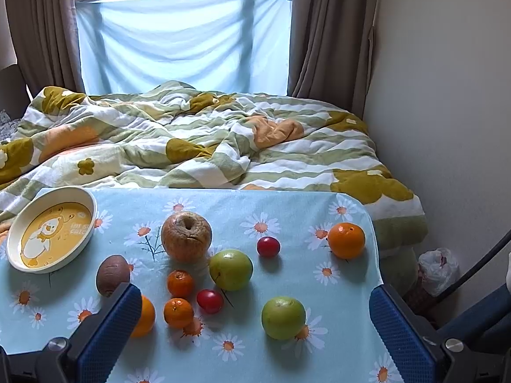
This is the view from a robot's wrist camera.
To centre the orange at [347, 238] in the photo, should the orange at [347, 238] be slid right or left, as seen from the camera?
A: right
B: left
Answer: B
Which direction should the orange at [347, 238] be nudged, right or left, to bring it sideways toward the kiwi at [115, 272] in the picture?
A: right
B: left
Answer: B
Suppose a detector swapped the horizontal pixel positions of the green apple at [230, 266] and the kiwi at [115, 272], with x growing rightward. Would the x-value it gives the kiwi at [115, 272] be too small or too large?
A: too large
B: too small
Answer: A
